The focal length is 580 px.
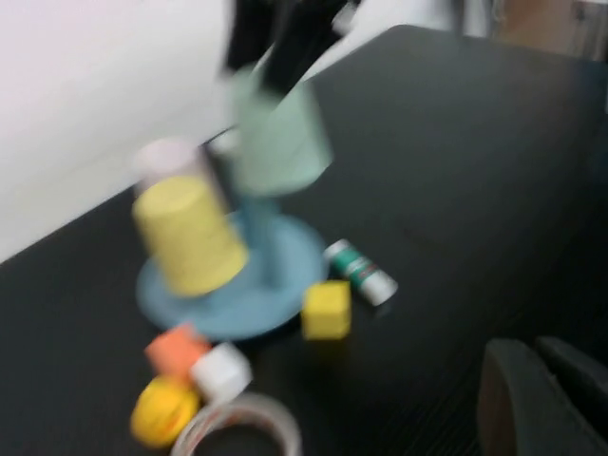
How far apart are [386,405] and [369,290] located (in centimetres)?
10.9

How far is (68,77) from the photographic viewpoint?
61.1cm

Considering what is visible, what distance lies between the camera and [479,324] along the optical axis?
455mm

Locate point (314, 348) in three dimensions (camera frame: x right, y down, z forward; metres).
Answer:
(0.007, 0.088, 0.445)

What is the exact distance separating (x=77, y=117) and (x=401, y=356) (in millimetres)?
441

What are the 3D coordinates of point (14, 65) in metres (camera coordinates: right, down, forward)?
(-0.282, -0.163, 0.564)

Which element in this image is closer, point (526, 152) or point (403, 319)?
point (403, 319)

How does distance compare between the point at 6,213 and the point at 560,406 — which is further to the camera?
the point at 6,213

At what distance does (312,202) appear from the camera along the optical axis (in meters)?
0.58

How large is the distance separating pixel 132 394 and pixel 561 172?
1.560ft

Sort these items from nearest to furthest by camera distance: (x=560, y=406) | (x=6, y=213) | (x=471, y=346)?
(x=560, y=406), (x=471, y=346), (x=6, y=213)

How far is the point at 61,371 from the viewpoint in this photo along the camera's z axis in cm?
48.7

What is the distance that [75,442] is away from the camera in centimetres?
43.6

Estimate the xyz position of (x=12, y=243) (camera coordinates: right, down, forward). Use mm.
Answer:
(-326, 11, 648)

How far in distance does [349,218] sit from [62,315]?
282 millimetres

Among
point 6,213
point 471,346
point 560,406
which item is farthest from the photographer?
point 6,213

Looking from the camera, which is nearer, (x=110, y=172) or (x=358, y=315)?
(x=358, y=315)

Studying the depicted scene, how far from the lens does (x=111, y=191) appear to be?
0.71 metres

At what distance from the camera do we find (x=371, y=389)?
0.41 metres

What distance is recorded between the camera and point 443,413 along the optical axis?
1.296 feet

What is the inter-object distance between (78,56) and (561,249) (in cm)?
51.4

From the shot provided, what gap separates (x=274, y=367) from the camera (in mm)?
433

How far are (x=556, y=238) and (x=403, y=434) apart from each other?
254mm
